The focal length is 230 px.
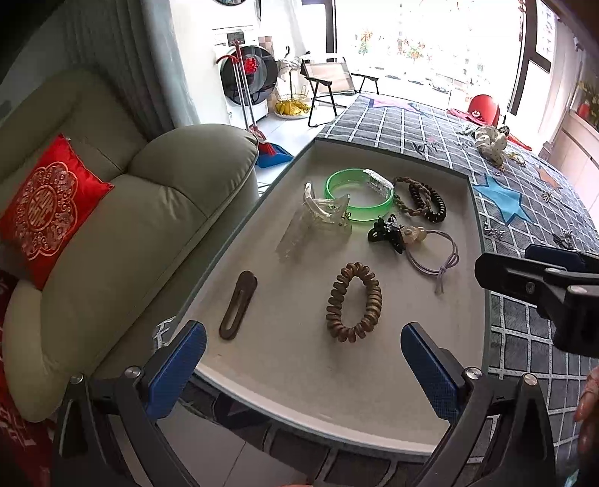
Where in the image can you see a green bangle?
(357,199)

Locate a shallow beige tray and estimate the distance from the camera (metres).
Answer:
(375, 375), 0.138 metres

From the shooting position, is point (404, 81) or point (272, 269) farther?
point (404, 81)

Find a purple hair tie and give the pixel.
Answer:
[435, 250]

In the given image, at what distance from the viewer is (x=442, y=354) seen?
7.3 centimetres

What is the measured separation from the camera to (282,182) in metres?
0.239

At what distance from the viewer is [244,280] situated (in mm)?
185

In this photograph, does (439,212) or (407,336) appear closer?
(407,336)

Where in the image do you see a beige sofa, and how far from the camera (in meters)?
(110, 232), 0.386 meters

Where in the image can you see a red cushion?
(47, 207)

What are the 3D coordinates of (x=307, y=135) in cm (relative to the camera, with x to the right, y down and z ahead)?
(6.0, -79.2, 157.4)

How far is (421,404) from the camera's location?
0.389 ft

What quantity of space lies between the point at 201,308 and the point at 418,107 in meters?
0.690

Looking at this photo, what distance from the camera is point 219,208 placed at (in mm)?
489

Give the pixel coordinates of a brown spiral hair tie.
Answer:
(354, 302)

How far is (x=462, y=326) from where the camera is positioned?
0.492 ft

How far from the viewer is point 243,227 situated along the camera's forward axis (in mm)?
196

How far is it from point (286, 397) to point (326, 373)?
1.28 inches

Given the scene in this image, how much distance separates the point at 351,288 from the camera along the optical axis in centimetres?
18.2

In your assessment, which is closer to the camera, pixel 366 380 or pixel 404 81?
pixel 366 380

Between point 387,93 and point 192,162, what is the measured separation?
2.050 meters

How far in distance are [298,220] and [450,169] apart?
20.4cm

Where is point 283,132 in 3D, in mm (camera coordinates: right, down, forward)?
(-120, -846, 1634)
